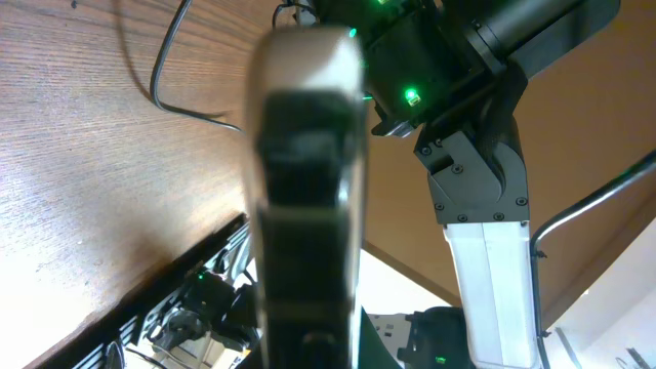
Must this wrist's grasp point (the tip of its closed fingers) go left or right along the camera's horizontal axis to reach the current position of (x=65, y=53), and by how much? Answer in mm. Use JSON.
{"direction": "left", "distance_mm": 145}

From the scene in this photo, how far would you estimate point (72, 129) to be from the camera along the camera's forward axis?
21.0cm

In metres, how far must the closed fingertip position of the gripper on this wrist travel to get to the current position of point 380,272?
0.887

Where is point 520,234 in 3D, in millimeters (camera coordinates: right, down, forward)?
(129, 33, 223)

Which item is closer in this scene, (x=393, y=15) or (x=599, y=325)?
(x=393, y=15)

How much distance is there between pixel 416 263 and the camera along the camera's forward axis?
0.910 meters

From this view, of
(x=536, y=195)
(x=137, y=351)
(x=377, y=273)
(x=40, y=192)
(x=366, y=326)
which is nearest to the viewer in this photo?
(x=366, y=326)

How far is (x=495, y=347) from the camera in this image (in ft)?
0.912

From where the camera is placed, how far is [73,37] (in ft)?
0.594

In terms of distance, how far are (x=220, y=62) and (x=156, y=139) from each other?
0.096 meters

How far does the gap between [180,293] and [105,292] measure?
126 millimetres

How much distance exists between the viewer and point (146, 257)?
0.383 m

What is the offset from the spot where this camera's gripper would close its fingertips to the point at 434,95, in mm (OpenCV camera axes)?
(63, -87, 101)

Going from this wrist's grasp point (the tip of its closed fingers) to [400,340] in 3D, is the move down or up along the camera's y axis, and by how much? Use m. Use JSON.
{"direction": "down", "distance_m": 0.137}

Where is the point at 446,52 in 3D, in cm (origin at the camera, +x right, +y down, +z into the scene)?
(6.7, -7.5, 18.8)

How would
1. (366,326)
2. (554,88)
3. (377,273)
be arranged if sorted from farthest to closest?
(377,273) → (554,88) → (366,326)

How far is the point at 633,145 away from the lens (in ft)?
2.286

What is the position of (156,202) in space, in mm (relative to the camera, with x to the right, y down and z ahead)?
(-179, 18, 344)

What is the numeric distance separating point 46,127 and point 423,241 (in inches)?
32.46

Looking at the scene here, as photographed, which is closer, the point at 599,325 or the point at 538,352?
the point at 538,352

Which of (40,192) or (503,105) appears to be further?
(40,192)

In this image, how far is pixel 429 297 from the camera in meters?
0.929

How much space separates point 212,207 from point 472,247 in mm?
372

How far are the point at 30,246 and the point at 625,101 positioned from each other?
0.957 meters

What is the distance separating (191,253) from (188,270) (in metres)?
0.029

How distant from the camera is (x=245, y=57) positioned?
1.174 feet

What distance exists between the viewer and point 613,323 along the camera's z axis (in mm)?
2125
